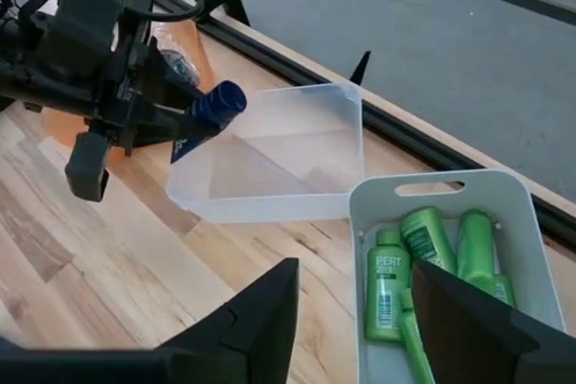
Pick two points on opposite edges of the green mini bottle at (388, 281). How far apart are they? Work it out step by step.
Actual size ~ 9.8 cm
Opposite edges: (386, 340), (390, 228)
Apparent size = sqrt((390 - 386)**2 + (340 - 228)**2) = 112 px
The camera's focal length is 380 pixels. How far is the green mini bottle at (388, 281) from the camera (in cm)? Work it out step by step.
Distance = focal length * actual size / apparent size = 380 * 9.8 / 112 = 33.3 cm
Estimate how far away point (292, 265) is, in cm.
10.0
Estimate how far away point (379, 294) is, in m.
0.322
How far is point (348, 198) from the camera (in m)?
0.333
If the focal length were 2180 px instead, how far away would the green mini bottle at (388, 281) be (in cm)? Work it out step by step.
Distance = focal length * actual size / apparent size = 2180 * 9.8 / 112 = 190.8 cm
